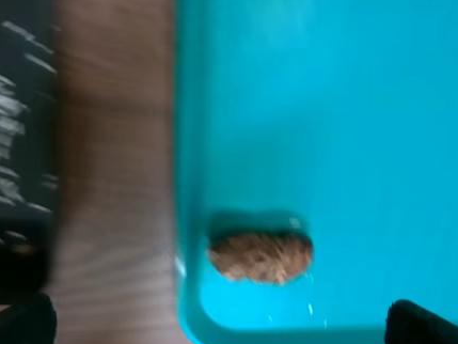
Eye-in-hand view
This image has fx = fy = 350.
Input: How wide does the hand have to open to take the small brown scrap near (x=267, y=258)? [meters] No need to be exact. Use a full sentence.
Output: The small brown scrap near (x=267, y=258) has a width of 0.03 m.
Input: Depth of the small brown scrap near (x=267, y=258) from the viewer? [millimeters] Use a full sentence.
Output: The small brown scrap near (x=267, y=258) lies at roughly 201 mm from the camera.
